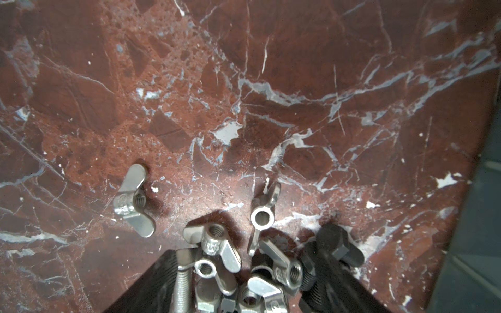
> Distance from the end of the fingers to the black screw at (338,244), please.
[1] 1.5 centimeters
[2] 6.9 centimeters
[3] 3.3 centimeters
2
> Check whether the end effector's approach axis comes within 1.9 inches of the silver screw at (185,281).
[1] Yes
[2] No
2
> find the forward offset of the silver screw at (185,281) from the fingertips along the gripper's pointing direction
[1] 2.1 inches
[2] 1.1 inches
2
